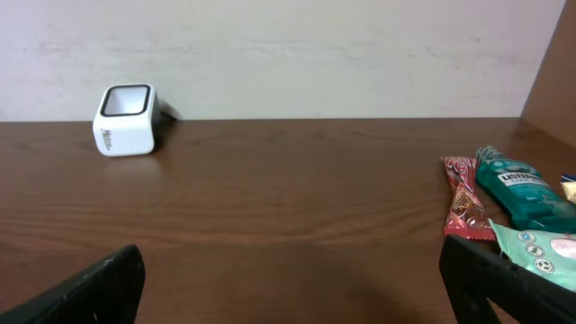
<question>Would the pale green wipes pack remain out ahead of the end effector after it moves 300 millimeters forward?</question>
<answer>no</answer>
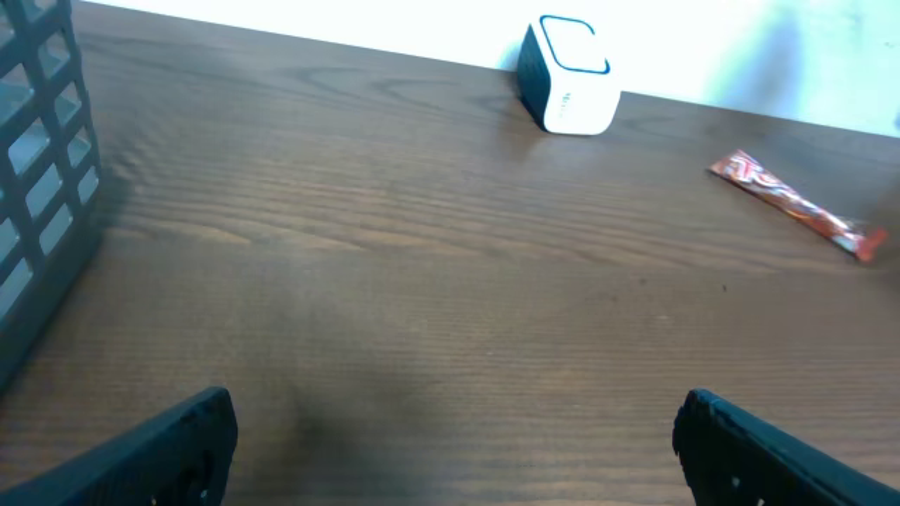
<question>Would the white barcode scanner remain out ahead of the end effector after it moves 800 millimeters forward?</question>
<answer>no</answer>
